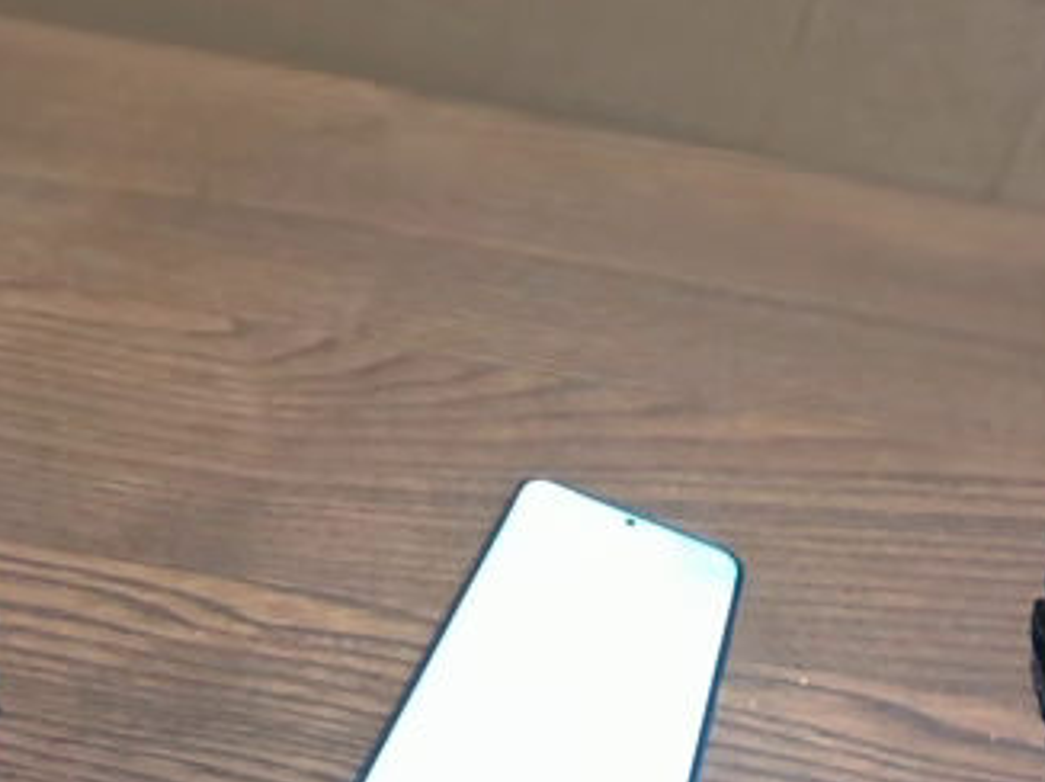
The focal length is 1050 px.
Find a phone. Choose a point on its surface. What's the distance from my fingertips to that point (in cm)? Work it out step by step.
Where the fingertips would meet: at (470, 607), depth ≈ 9.5 cm
Phone: at (552, 719), depth ≈ 26.6 cm
Ahead = object depth - fingertip depth = 26.6 - 9.5 = 17.1 cm
Right of the fingertips ≈ 1.9 cm
Down from the fingertips ≈ 8.9 cm
Distance = √(ahead² + right² + down²) = √(17.1² + 1.9² + 8.9²) = 19.4 cm
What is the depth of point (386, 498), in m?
0.333
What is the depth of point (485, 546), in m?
0.319
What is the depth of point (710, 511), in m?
0.353
